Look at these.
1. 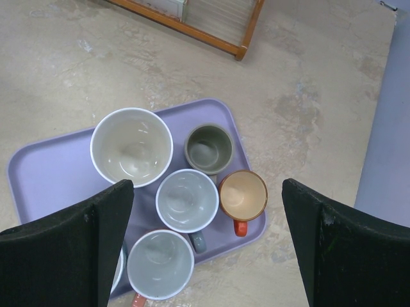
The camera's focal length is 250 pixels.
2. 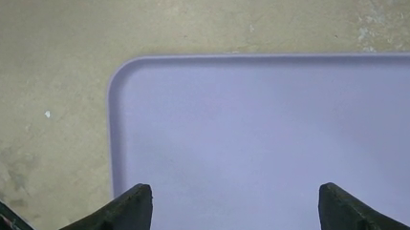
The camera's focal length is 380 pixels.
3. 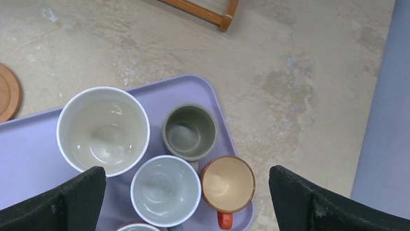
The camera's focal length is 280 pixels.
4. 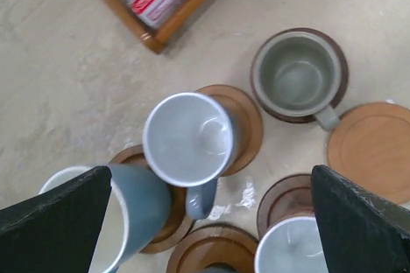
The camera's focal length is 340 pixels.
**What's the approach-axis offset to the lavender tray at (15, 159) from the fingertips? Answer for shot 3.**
Around 4.1 inches

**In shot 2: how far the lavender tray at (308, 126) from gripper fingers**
Around 6.3 inches

